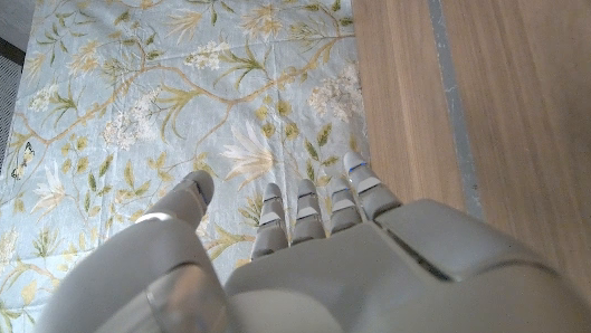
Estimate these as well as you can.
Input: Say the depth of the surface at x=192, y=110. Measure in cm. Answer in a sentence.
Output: The surface at x=192, y=110 appears at a camera distance of 48.9 centimeters.
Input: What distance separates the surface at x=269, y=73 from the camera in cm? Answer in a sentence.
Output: The depth of the surface at x=269, y=73 is 52.1 centimeters.
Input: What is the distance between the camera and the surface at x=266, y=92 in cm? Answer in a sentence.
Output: The z-distance from the camera to the surface at x=266, y=92 is 50.6 centimeters.
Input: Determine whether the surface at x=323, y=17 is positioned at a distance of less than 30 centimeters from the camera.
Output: No.
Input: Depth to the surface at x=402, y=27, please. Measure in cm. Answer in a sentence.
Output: Measured from the camera, the surface at x=402, y=27 is 32.7 centimeters away.
